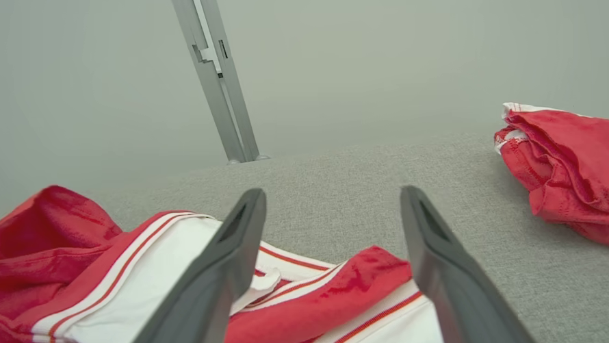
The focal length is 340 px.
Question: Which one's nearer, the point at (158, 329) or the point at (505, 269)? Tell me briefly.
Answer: Should be the point at (158, 329).

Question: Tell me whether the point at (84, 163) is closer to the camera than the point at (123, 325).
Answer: no

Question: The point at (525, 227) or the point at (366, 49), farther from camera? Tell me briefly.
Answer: the point at (366, 49)

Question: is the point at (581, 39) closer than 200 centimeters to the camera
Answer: yes

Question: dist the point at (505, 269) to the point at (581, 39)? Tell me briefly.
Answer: About 68.0 centimeters.

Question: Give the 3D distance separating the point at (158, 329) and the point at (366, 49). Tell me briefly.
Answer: Somewhere around 68.7 centimeters.

